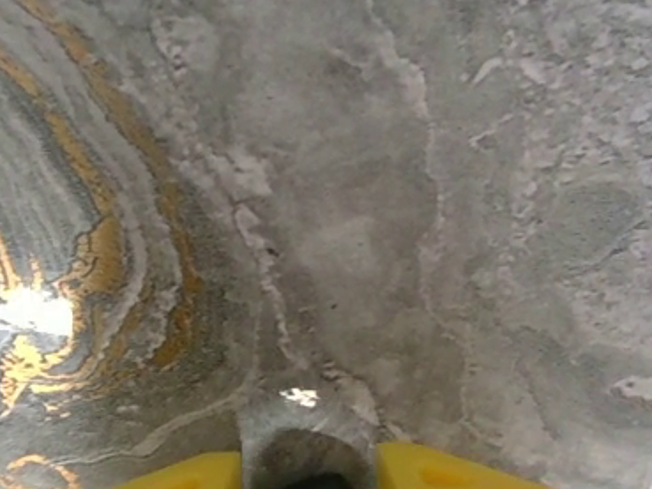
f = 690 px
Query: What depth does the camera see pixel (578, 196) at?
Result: 3.2in
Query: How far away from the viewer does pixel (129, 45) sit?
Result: 2.8in
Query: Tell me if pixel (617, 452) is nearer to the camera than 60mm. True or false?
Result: false
